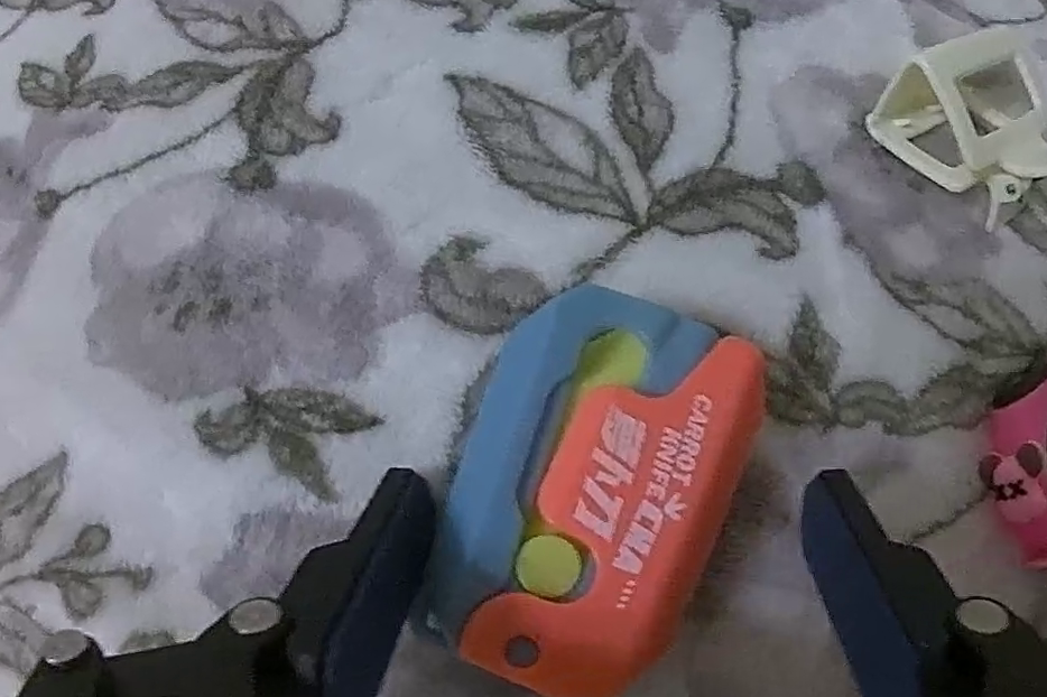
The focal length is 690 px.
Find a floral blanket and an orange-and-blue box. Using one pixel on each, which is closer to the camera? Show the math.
Floral blanket: pixel (163, 132), depth: about 13.8 cm
Orange-and-blue box: pixel (617, 421), depth: about 11.0 cm
Comparison: 11.0 < 13.8
Closer: orange-and-blue box
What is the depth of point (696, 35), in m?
0.174
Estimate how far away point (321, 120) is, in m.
0.146
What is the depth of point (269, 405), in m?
0.119
